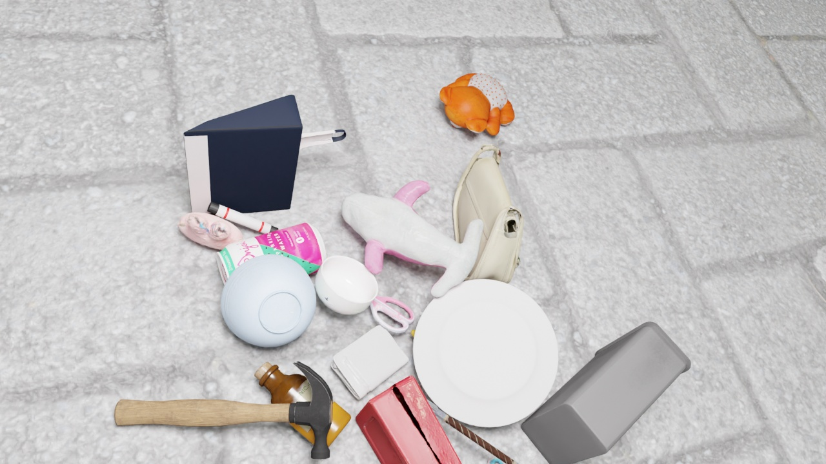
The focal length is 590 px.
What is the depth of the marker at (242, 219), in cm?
103.0
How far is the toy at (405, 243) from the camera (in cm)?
105.5
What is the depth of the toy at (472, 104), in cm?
129.2
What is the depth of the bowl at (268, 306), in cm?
91.8
